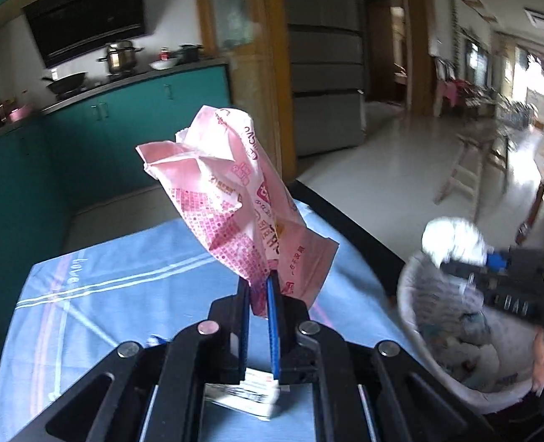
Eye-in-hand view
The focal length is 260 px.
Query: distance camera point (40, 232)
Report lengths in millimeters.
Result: Close to 906 millimeters.
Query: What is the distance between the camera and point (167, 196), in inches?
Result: 61.5 inches.
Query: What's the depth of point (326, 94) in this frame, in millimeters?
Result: Depth: 1687 millimeters.
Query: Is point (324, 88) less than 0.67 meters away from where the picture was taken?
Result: no
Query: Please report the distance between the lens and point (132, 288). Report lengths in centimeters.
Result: Estimated at 30.6 centimeters.
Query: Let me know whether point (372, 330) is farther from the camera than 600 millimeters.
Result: no
